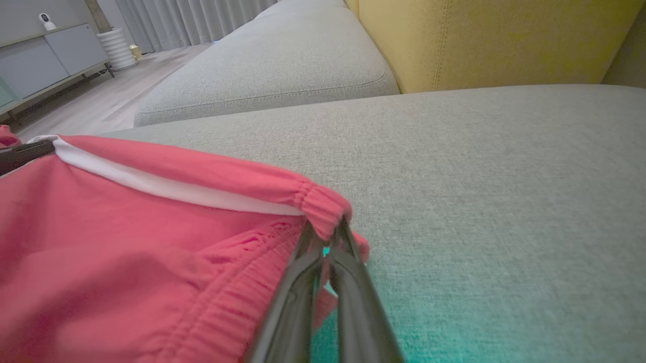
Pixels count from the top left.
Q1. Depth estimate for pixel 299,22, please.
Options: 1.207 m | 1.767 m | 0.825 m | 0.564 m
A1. 0.825 m

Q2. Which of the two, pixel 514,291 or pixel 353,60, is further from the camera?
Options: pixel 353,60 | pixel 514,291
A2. pixel 353,60

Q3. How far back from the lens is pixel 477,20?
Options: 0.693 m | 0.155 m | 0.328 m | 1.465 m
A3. 0.328 m

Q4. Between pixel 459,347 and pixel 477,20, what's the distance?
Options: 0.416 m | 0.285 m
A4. 0.416 m

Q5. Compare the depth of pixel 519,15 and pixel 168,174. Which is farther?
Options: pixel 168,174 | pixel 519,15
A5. pixel 519,15

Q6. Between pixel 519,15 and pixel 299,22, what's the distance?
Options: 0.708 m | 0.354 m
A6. 0.708 m

